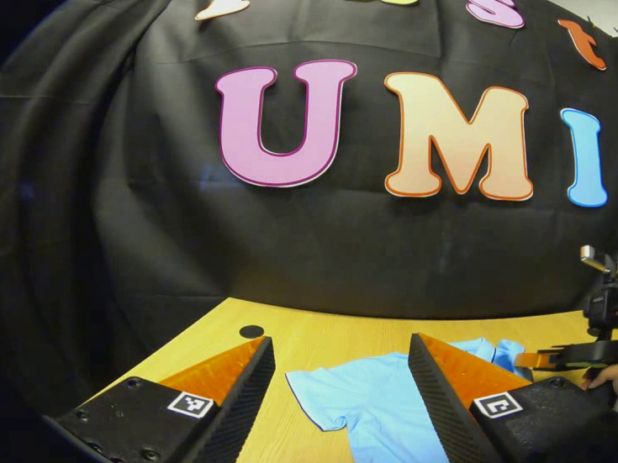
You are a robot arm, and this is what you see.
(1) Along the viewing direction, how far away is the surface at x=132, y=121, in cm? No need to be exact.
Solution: ~58 cm
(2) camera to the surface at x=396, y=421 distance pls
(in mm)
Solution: ~249 mm
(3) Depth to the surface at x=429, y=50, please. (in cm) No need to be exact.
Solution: ~43 cm
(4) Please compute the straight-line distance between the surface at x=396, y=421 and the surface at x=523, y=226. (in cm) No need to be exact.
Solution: ~49 cm
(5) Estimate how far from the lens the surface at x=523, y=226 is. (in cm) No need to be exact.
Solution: ~43 cm
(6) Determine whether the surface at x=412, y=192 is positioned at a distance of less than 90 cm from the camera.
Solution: yes
